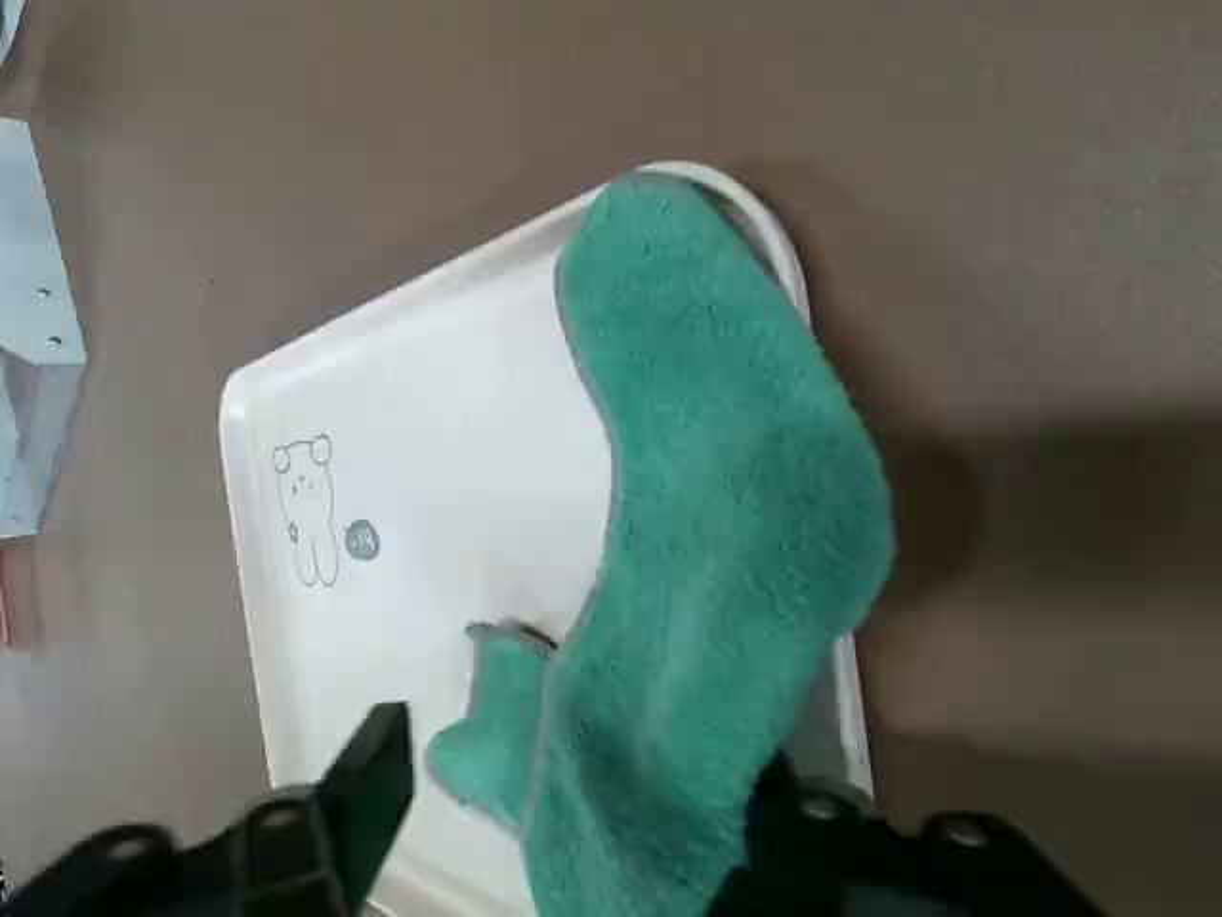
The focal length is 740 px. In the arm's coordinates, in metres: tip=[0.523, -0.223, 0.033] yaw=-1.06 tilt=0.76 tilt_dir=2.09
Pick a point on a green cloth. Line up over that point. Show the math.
Green cloth: pixel (749, 549)
Where the gripper would land: (572, 720)
Error right in the picture ~ 0.043 m
Error up in the picture ~ 0.044 m
Picture right, in the arm's axes = (cos(yaw), sin(yaw)) = (cos(-1.06), sin(-1.06)) = (0.489, -0.872)
Picture up, in the arm's axes = (-sin(yaw), cos(yaw)) = (0.872, 0.489)
Move = error right * picture right + error up * picture up = 0.043 * (0.489, -0.872) + 0.044 * (0.872, 0.489) = (0.059, -0.016) m
Target = tip + move = (0.523, -0.223) + (0.059, -0.016) = (0.582, -0.239) m
Distance to move = sqrt(0.059**2 + (-0.016)**2) = 0.061 m
Lined up to begin with (within 0.02 m)? 0.061 >= 0.02, so no
